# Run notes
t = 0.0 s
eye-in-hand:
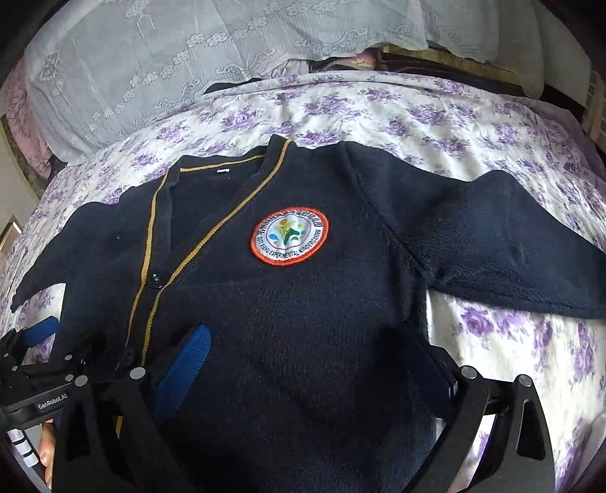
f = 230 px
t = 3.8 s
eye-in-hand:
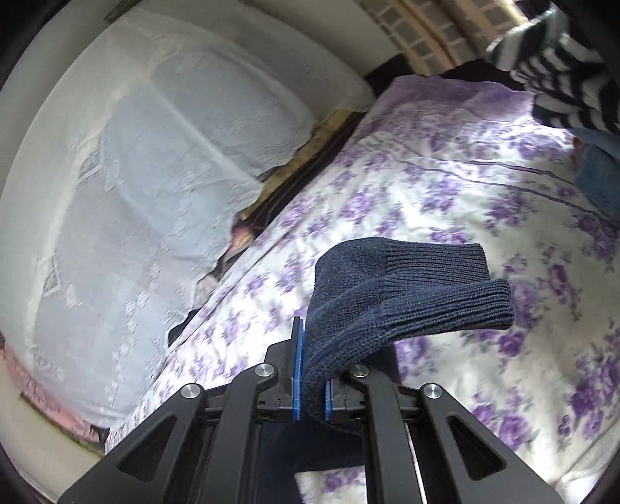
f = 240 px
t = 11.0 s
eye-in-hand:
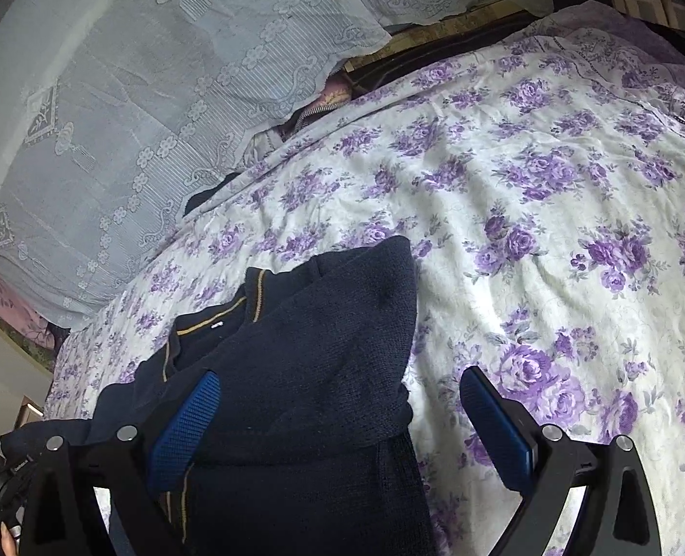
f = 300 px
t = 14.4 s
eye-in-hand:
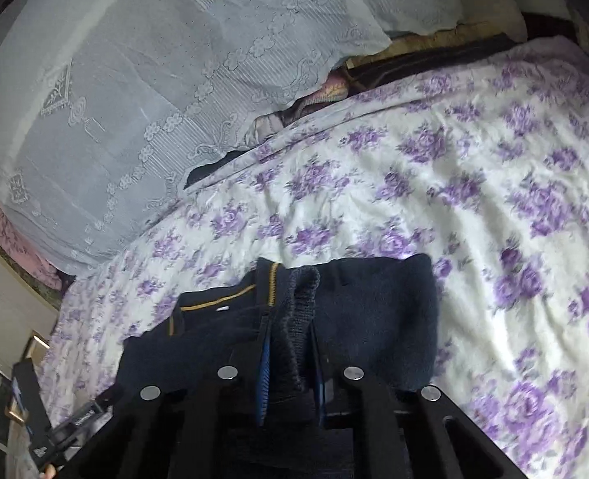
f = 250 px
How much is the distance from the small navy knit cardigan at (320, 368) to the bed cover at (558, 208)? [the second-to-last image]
Around 179 mm, point to point.
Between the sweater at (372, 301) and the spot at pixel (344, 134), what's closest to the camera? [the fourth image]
It's the sweater at (372, 301).
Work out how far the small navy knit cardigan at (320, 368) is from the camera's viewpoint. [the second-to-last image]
About 158 mm.
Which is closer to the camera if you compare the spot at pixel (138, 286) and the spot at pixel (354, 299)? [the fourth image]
The spot at pixel (354, 299), it seems.
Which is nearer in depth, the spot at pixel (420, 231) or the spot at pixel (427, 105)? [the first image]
The spot at pixel (420, 231), I think.
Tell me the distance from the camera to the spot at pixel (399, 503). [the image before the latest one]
I'd estimate 97 mm.
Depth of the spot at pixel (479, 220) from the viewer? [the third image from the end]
Estimated at 178 mm.
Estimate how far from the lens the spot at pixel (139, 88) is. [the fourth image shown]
The spot at pixel (139, 88) sits about 441 mm away.
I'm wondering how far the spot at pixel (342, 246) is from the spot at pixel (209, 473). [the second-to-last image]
205 mm or so.
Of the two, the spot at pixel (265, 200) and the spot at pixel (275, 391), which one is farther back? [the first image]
That would be the spot at pixel (265, 200).
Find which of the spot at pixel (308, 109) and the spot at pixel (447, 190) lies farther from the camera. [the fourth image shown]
Looks like the spot at pixel (308, 109).
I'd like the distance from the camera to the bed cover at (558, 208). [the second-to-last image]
Estimated at 153 mm.
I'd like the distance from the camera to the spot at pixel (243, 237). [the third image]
It's roughly 402 mm from the lens.
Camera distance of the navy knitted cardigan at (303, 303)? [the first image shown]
The depth is 112 mm.
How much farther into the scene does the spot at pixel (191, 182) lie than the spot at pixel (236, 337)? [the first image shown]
Around 121 mm, I think.
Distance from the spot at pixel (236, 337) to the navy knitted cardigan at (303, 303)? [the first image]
About 37 mm apart.
